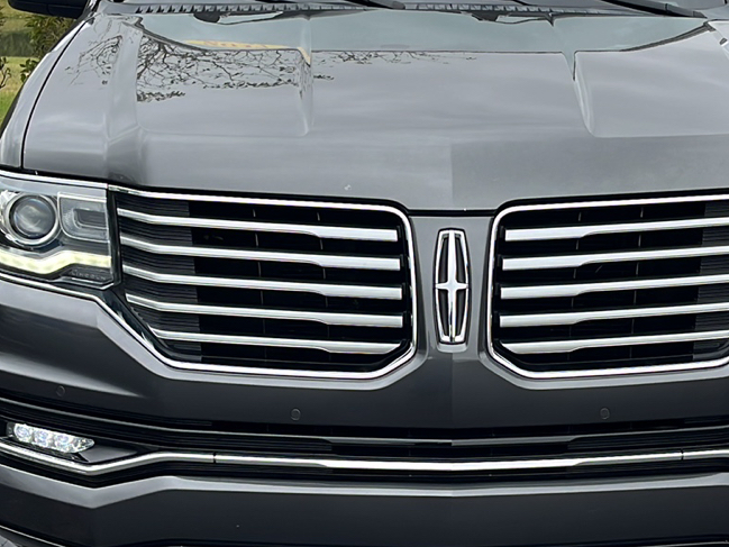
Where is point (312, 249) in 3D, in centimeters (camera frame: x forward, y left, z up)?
(248, 9, 4)

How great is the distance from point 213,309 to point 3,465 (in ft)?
1.75

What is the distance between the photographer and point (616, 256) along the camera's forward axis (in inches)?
98.3

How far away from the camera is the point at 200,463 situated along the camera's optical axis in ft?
8.10

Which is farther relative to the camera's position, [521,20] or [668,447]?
[521,20]

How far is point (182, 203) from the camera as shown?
251 centimetres

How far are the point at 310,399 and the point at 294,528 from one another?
0.23m

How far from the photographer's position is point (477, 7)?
3.42 meters

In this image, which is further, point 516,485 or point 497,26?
point 497,26

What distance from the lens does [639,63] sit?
295cm

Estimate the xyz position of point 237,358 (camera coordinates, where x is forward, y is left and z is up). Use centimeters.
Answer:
(250, 23, -16)

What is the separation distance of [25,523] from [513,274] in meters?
1.05

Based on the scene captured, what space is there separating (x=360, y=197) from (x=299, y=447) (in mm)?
467

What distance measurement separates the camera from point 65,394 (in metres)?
2.53

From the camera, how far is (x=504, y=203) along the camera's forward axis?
2.46 meters

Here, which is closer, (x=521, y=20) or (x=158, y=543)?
(x=158, y=543)

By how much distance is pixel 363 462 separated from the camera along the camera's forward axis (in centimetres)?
245

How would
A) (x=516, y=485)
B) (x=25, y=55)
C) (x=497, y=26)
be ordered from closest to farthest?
(x=516, y=485) → (x=497, y=26) → (x=25, y=55)

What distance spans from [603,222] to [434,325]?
38 cm

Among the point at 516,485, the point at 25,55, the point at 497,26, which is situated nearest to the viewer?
the point at 516,485

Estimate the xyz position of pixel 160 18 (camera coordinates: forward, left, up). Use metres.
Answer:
(3.38, 0.51, 0.64)

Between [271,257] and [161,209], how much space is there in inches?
9.1

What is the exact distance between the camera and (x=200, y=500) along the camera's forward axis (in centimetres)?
245
